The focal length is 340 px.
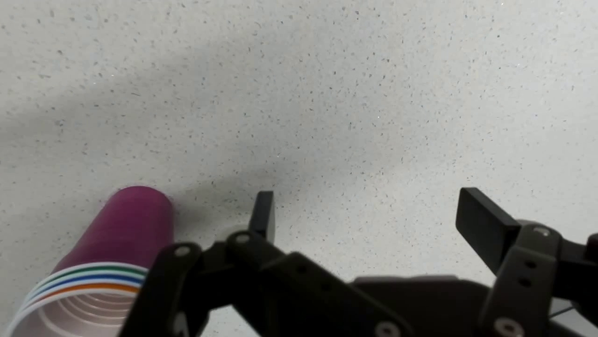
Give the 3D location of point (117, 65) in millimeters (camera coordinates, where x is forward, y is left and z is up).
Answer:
(262, 140, 79)

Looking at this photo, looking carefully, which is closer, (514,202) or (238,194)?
(238,194)

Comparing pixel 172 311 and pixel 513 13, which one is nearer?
pixel 172 311

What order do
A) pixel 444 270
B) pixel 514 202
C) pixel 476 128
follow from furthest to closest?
pixel 444 270 → pixel 514 202 → pixel 476 128

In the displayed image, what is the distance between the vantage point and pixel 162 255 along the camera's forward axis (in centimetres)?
10.7

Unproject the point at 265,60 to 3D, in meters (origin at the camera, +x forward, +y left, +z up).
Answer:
(0.283, 0.030, 0.089)

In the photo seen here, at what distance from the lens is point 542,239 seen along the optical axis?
11.2 cm

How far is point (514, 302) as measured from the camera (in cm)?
7.7

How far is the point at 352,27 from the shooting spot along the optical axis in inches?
11.31

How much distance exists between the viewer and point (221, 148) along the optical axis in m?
0.31

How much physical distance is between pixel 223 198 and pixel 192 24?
0.508 feet

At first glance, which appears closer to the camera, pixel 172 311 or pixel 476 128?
pixel 172 311

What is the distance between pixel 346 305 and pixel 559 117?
0.41 meters

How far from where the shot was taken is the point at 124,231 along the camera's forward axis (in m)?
0.24

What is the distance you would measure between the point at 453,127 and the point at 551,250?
266 mm

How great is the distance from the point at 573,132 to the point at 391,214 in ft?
0.75

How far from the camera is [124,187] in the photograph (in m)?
0.31

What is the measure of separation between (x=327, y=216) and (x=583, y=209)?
1.204 feet

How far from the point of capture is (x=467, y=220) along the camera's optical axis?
151mm

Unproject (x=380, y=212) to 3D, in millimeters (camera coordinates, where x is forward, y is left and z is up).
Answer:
(383, -88, -49)

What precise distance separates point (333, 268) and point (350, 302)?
1.126 ft

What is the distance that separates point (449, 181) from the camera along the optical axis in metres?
0.39

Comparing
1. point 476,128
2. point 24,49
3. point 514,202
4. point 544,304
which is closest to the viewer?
point 544,304
